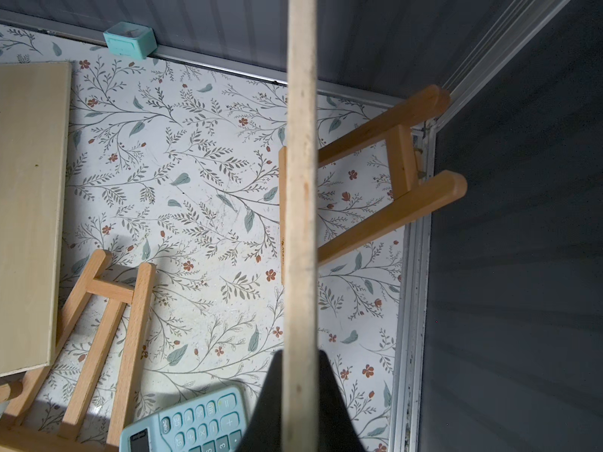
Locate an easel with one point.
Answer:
[403,219]

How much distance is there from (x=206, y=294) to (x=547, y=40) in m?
0.529

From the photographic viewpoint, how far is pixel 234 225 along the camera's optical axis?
1.351 ft

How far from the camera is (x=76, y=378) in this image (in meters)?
0.357

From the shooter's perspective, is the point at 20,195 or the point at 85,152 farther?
the point at 85,152

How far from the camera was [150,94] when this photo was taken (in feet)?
1.461

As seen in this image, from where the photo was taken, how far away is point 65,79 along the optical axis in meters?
0.421

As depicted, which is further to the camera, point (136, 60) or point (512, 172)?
point (136, 60)

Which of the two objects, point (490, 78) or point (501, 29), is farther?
point (490, 78)

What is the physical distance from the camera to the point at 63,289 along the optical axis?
1.235 ft

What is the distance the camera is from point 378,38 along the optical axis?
0.397 meters

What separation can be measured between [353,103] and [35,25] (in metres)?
0.597

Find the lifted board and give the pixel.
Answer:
(300, 156)

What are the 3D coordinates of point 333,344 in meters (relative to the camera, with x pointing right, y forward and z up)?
(0.049, 0.387, -0.167)

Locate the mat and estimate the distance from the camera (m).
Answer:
(187, 175), 0.422 m

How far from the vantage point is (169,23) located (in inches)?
16.80

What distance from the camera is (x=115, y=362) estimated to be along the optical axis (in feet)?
1.193

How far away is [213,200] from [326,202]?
7.42 inches

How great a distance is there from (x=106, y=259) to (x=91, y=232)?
0.066m

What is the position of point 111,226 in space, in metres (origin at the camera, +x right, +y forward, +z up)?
(-0.296, 0.398, -0.001)
